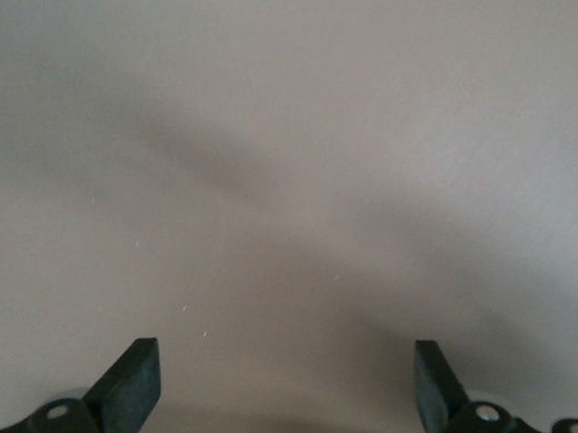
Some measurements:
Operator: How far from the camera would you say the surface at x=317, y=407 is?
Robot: 354mm.
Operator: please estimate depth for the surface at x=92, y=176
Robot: 304mm.
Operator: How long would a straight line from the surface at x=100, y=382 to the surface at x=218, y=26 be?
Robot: 224mm.
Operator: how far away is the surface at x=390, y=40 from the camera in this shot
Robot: 272mm.
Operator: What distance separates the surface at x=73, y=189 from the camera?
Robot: 307mm.
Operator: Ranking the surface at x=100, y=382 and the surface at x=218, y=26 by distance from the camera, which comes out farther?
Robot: The surface at x=218, y=26.
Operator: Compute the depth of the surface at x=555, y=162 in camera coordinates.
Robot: 289mm.
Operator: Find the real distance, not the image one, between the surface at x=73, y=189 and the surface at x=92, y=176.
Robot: 17mm.
